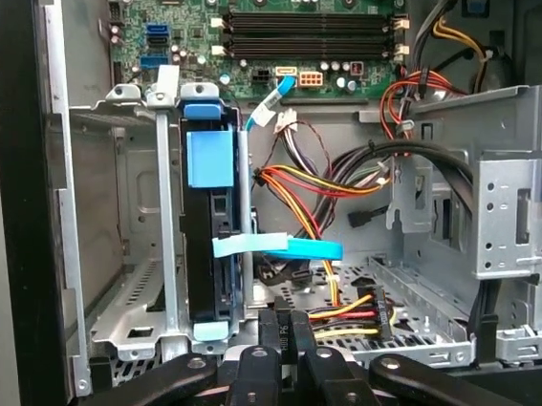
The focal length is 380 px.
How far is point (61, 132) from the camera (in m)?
0.160
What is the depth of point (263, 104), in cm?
26.3
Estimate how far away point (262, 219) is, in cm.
33.1
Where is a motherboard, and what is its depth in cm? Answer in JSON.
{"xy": [247, 18], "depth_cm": 29.9}
